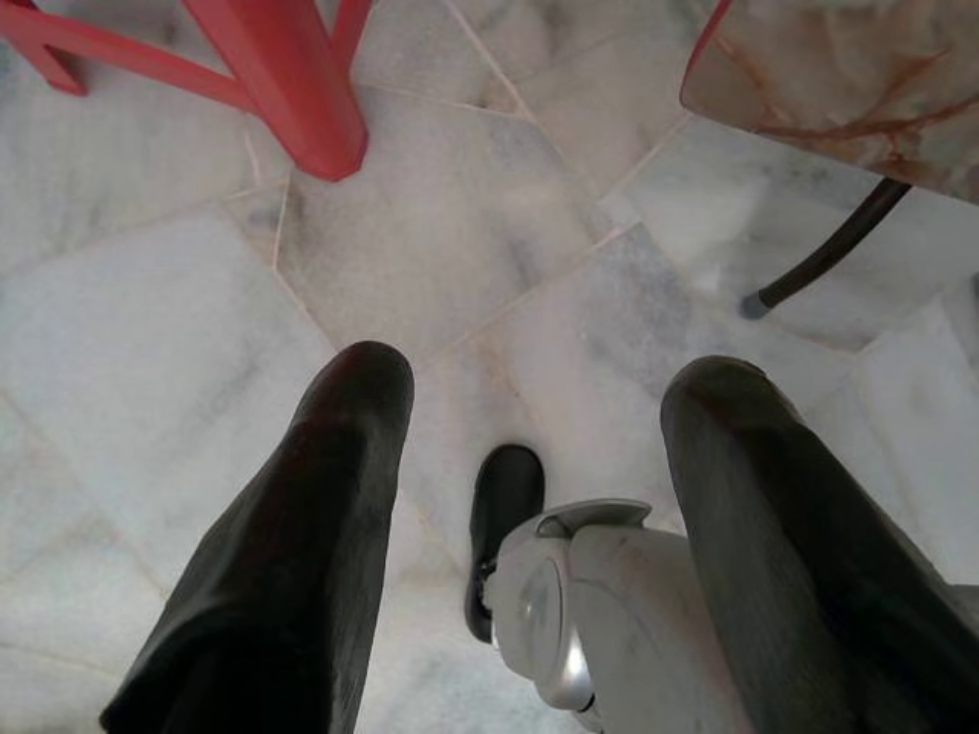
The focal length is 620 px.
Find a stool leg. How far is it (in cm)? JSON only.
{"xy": [273, 45], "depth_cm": 44.7}
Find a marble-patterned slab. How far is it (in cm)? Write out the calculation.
Location: (464, 210)
Opposite edges: (304, 299), (533, 127)
Size in the image = √((533 - 304)² + (299 - 127)²) = 286 px
Physical size ≈ 30.4 cm
Depth = focal length · physical size / size in the image = 620 · 30.4 / 286 = 65.9 cm
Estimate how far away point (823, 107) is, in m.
0.363
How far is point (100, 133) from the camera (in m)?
0.648
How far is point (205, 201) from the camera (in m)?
0.648
